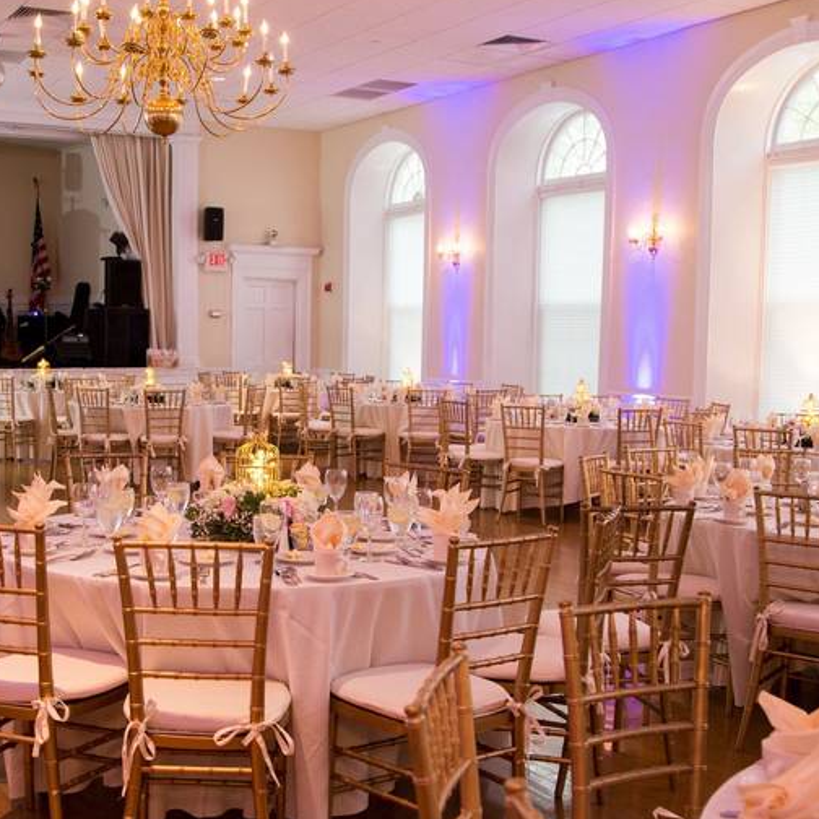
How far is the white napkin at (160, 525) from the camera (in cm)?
410.5
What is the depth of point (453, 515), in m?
4.281
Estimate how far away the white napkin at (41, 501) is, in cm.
448.2
